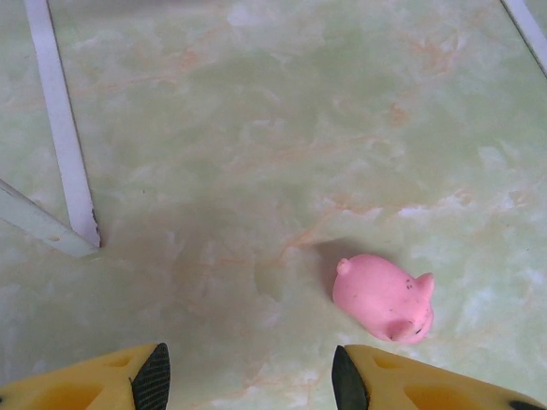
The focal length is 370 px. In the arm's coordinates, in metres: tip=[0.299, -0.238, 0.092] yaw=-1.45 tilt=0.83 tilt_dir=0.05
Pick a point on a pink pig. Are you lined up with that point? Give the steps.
Pink pig: at (389, 301)
Spot straight below the gripper: (240, 341)
Offset right in the image ≈ 0.061 m
Offset up in the image ≈ 0.017 m
Image right, in the arm's axes = (cos(yaw), sin(yaw)) = (cos(-1.45), sin(-1.45)) = (0.121, -0.993)
Image up, in the arm's axes = (-sin(yaw), cos(yaw)) = (0.993, 0.121)
Move = offset right × image right + offset up × image up = 0.061 × (0.121, -0.993) + 0.017 × (0.993, 0.121) = (0.024, -0.059) m
Goal = tip + move = (0.299, -0.238) + (0.024, -0.059) = (0.323, -0.297) m
Length of the move = √(0.024² + (-0.059)²) = 0.064 m
Lined up (within 0.02 m)? 0.064 ≥ 0.02, so no
